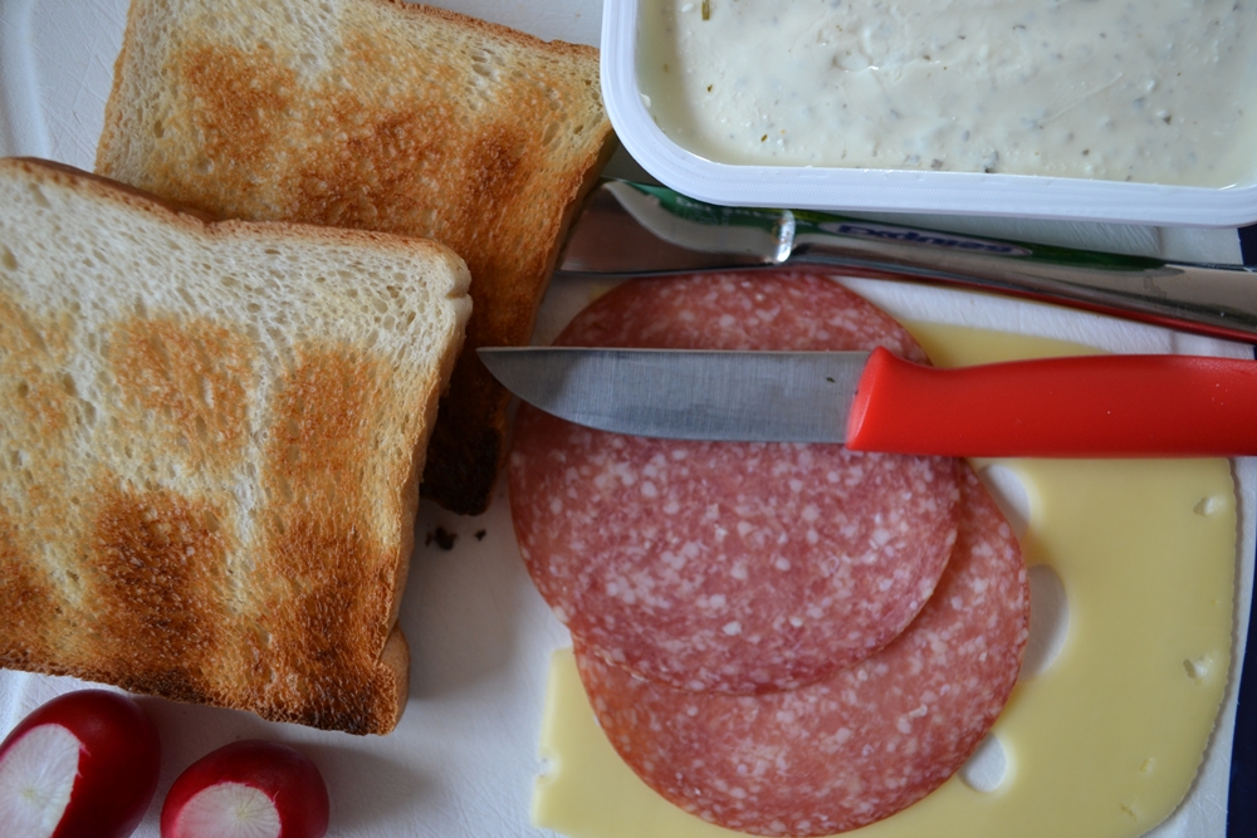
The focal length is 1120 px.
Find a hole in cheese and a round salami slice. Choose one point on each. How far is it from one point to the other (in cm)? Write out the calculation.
Hole in cheese: pixel (1045, 620), depth: about 23.4 cm
Round salami slice: pixel (730, 508), depth: about 22.7 cm
Gap across the image: about 7.1 cm
Depth gap = 23.4 - 22.7 = 0.7 cm
Straight-line distance = sqrt(gap across the image^2 + depth gap^2) = sqrt(7.1^2 + 0.7^2) = 7.1 cm
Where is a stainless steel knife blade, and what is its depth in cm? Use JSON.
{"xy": [686, 392], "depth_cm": 22.0}
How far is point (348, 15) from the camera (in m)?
0.224
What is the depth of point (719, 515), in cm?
22.7
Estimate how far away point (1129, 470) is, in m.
0.232
